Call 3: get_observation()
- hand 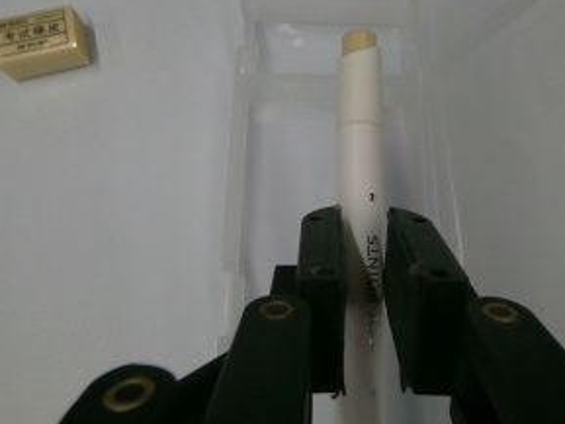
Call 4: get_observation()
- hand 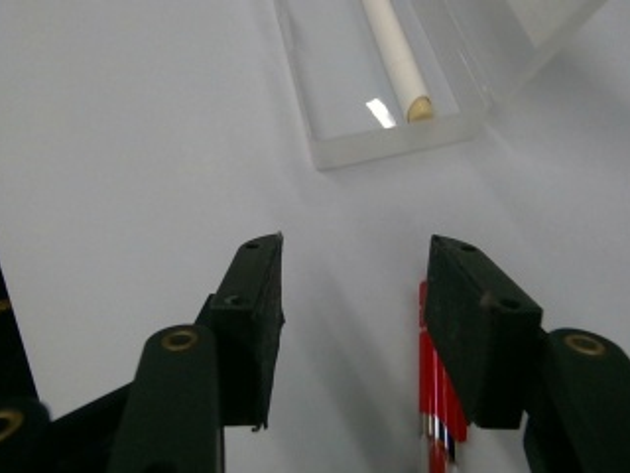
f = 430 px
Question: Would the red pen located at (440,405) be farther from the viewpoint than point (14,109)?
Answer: no

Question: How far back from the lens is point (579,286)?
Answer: around 151 millimeters

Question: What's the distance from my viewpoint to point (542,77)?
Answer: around 192 millimeters

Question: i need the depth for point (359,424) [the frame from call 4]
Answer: around 138 millimeters

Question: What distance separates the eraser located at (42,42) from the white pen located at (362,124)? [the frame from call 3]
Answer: around 153 millimeters

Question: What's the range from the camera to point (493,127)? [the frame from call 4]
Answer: around 182 millimeters

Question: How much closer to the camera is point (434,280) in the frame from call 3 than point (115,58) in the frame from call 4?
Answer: 149 millimeters

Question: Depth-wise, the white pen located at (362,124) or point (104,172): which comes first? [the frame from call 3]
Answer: the white pen located at (362,124)

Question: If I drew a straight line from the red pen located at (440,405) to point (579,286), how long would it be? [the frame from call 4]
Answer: around 67 millimeters

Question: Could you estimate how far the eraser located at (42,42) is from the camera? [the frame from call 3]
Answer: around 180 millimeters

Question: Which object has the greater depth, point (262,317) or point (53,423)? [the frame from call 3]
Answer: point (53,423)

